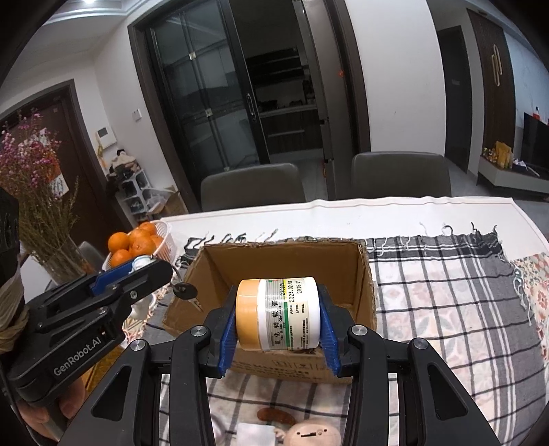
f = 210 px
range to the ointment jar seen at 279,314 - 9.0cm
distance from camera to the spot at 289,136 - 306.5cm
depth of the spot at 161,314 - 39.8cm
closest between the spot at 325,268 and the spot at 175,96 - The spot at 325,268
depth to the spot at 342,289 - 31.2cm
depth to the spot at 303,82 - 270.8cm
